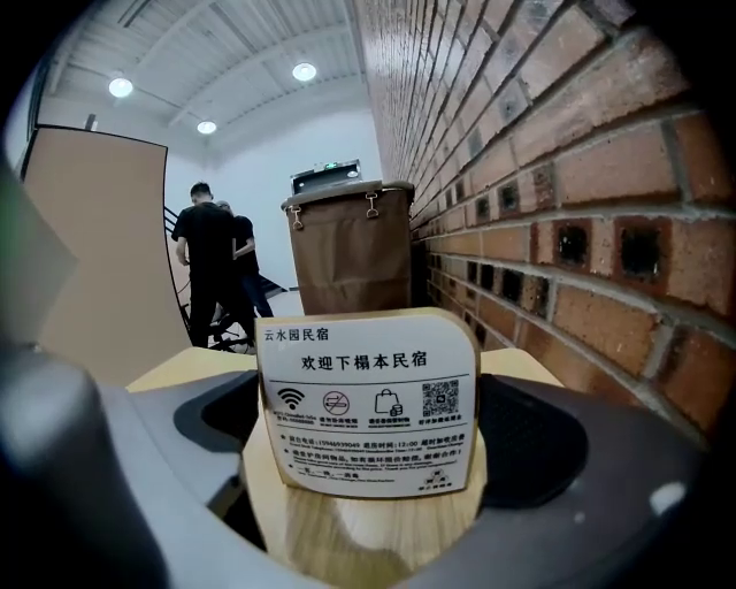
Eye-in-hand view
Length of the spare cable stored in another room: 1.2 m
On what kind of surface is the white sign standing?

The sign stands on a light-coloured surface with a wood-grain appearance.

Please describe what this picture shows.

A fisheye view between two dark gripper jaws shows a white sign with Chinese text and icons, with a brown fabric bin, a brick wall and people in dark clothing beyond it.

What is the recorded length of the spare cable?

1.2 m

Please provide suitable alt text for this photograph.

A printed Chinese guesthouse sign is positioned between the jaws of a gripper beside a brick wall.

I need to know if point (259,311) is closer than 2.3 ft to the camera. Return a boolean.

False

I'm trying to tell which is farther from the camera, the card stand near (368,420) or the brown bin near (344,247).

The brown bin.

